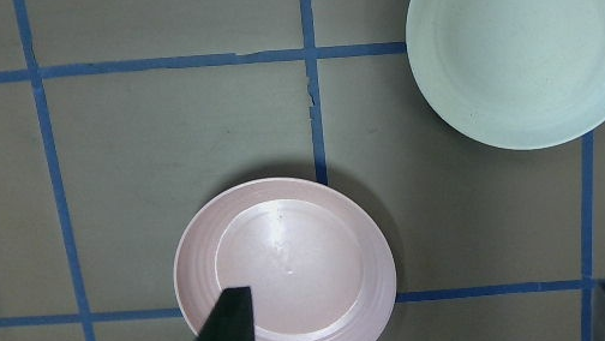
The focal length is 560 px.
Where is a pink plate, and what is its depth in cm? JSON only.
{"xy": [286, 238], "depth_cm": 50.8}
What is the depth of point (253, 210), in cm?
50.4
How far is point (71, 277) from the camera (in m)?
0.516
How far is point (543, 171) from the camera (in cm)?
50.1
